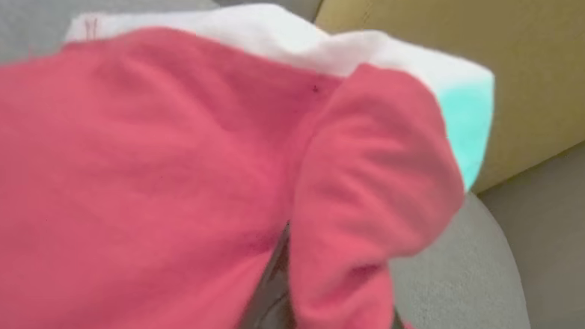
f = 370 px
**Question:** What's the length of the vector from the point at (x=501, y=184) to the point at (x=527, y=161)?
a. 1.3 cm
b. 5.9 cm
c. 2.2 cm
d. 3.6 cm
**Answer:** b. 5.9 cm

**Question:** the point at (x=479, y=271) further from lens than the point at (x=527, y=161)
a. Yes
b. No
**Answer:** b. No

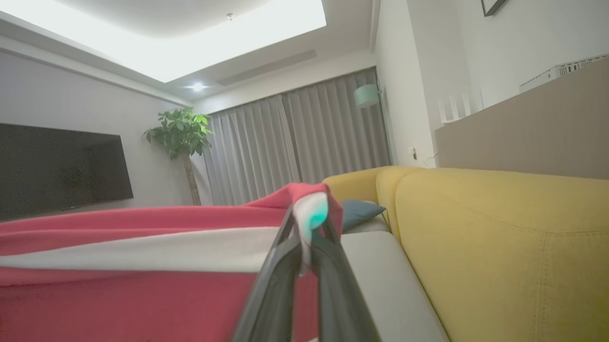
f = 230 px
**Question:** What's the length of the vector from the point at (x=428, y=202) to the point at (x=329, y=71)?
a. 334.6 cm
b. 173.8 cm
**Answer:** a. 334.6 cm

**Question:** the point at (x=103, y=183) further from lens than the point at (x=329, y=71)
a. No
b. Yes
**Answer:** a. No

